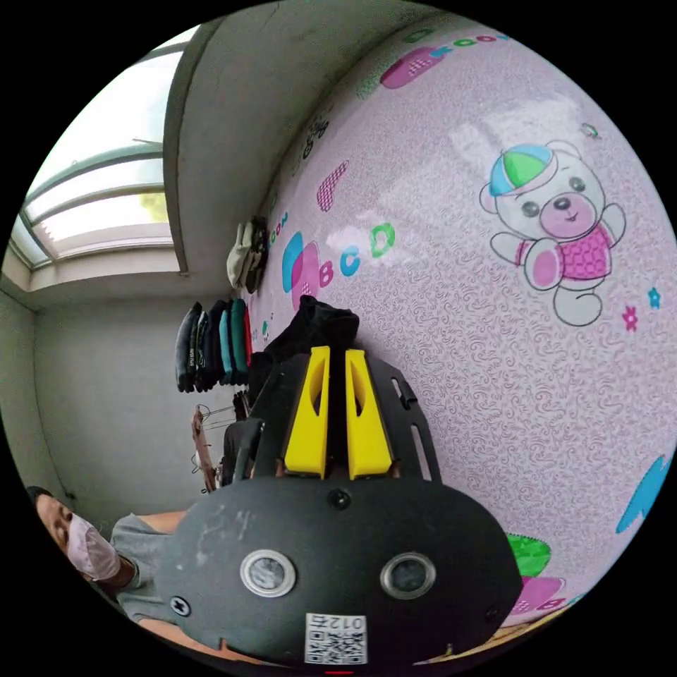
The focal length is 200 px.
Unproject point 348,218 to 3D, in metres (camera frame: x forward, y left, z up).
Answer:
(0.259, -0.013, 0.186)

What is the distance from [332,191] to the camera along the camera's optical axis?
28.9 centimetres

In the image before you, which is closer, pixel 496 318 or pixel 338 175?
pixel 496 318

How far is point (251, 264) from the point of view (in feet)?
2.106

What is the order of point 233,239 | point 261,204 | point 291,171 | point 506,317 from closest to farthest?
1. point 506,317
2. point 291,171
3. point 261,204
4. point 233,239

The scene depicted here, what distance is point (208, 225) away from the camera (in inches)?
30.98

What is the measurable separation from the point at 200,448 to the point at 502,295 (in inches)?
64.92

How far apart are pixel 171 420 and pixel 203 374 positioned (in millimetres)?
1343

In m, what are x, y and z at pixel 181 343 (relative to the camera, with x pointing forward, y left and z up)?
(0.708, 0.698, 0.002)

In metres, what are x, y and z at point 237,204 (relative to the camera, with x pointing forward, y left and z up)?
(0.716, 0.478, 0.646)

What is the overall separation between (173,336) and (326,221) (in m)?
1.973

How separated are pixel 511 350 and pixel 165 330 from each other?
7.381 ft

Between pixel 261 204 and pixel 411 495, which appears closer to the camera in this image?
pixel 411 495

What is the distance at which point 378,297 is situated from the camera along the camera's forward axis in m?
0.224

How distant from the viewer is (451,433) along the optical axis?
0.152 meters

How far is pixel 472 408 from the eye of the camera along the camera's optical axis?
0.450ft

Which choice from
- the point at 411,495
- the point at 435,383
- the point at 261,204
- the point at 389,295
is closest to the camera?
the point at 411,495

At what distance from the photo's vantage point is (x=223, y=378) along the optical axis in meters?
0.872

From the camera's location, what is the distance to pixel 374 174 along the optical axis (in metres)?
0.205

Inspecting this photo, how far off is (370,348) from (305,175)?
1.494 feet

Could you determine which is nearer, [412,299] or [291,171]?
[412,299]

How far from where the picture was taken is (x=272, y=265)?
580 mm

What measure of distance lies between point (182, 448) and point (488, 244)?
239.0cm
